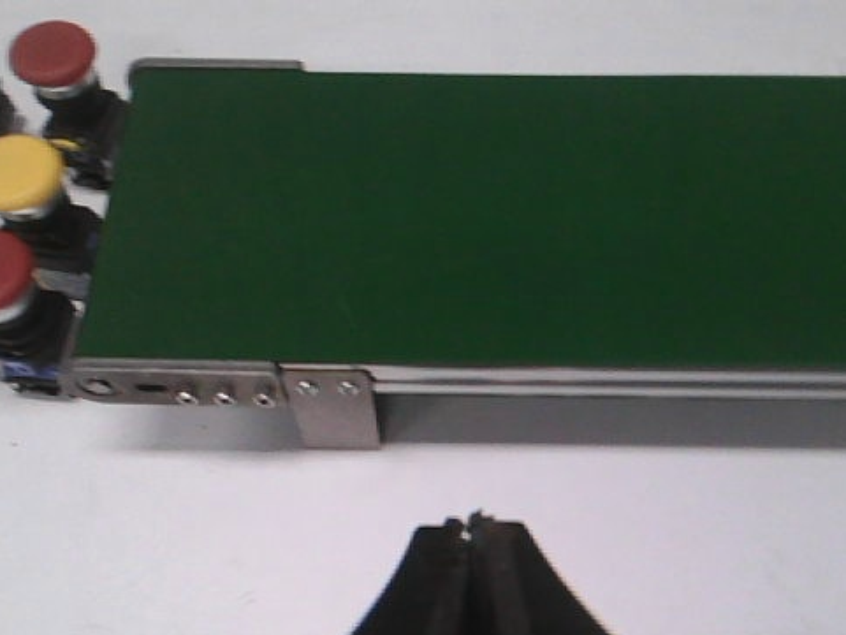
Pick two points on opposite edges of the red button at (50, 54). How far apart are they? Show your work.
Actual span: about 3.6 cm
Opposite edges: (9, 54), (94, 54)
Apparent span = 94 - 9 = 85 px
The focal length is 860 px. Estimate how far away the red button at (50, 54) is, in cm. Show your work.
Distance from the camera = focal length * actual span / apparent span = 860 * 3.6 / 85 = 36.4 cm
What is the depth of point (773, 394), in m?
0.338
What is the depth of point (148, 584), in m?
0.354
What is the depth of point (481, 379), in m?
0.327
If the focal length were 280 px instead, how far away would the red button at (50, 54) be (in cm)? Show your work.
Distance from the camera = focal length * actual span / apparent span = 280 * 3.6 / 85 = 11.9 cm
